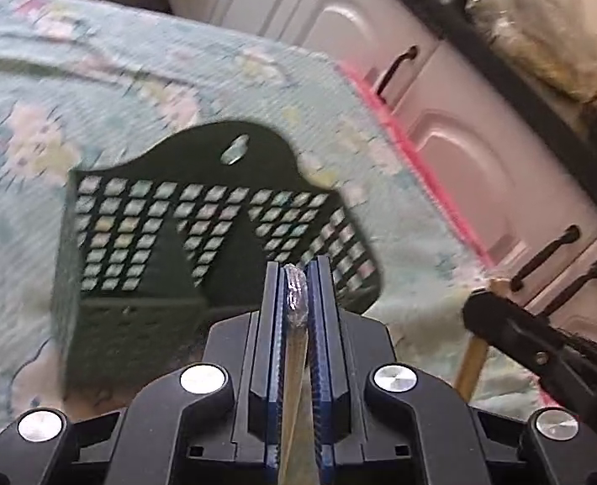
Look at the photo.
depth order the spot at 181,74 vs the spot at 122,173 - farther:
spot at 181,74
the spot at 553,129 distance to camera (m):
0.576
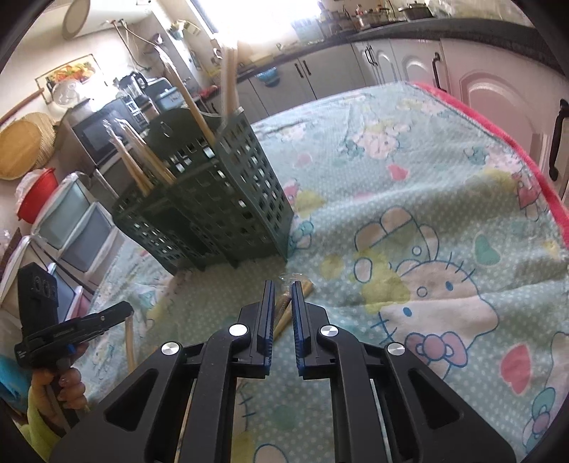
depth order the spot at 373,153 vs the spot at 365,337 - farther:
spot at 373,153
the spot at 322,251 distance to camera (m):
0.184
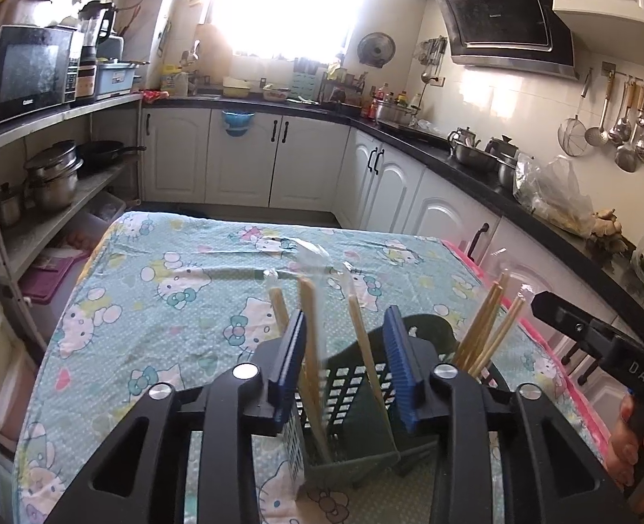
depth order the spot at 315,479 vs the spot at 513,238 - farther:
spot at 513,238
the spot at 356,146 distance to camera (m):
1.510
